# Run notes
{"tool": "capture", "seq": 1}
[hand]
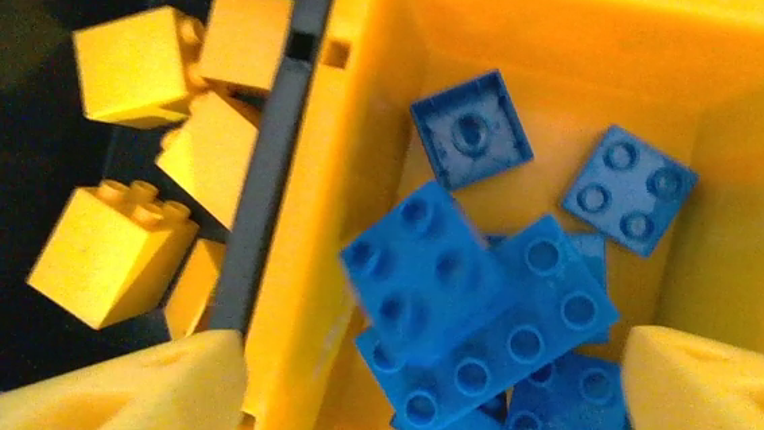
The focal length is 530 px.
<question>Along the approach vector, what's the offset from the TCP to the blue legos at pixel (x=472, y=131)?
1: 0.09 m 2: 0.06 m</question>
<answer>1</answer>
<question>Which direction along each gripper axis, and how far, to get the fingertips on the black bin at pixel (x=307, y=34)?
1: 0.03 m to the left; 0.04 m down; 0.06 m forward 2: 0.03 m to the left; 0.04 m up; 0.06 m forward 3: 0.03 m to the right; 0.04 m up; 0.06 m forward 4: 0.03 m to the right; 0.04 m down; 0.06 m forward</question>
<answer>2</answer>
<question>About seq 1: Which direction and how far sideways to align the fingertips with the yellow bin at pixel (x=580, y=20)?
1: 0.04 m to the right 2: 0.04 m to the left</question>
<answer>1</answer>
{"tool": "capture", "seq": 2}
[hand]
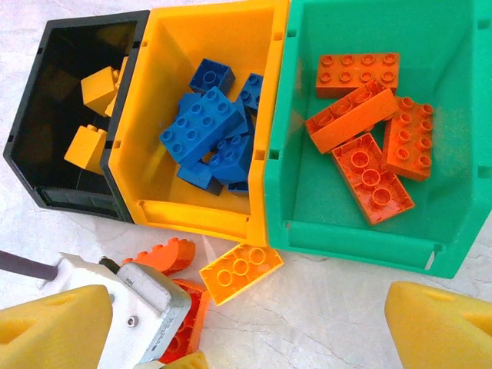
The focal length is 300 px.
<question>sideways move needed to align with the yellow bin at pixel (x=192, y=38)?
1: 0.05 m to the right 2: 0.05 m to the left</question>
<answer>2</answer>
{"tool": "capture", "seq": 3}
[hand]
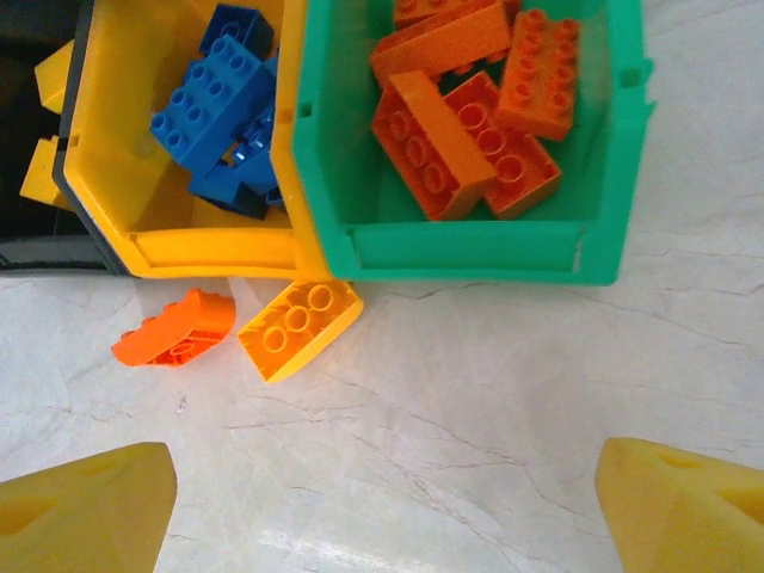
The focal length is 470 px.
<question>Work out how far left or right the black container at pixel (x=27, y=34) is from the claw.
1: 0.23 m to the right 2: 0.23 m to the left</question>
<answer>2</answer>
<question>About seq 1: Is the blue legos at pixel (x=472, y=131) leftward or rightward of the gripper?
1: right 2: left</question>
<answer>1</answer>
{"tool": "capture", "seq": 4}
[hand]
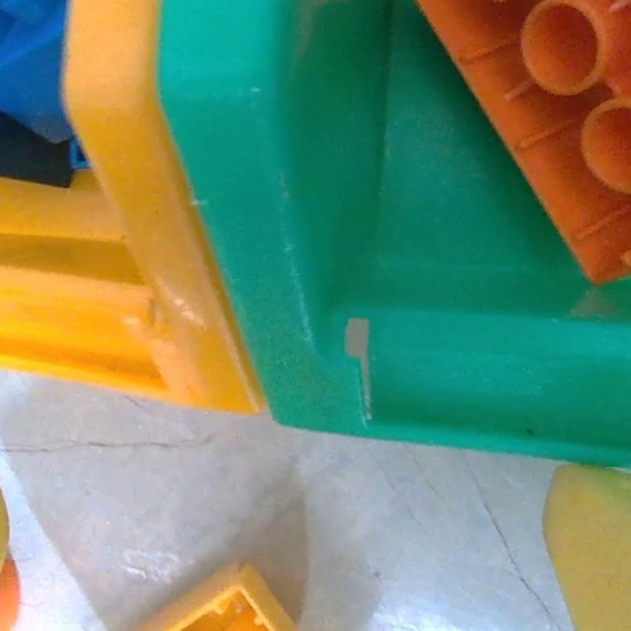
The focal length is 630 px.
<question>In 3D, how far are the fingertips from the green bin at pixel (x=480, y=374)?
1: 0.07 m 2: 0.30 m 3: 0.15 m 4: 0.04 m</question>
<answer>4</answer>
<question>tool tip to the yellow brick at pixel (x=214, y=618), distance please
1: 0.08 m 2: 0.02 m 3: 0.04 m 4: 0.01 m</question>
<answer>3</answer>
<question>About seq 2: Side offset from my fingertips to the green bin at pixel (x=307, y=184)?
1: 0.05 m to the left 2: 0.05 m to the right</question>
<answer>2</answer>
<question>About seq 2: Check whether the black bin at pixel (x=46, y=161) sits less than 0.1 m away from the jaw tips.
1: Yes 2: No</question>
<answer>2</answer>
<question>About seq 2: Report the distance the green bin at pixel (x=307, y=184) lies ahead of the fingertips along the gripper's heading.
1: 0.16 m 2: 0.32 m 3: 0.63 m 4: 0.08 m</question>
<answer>1</answer>
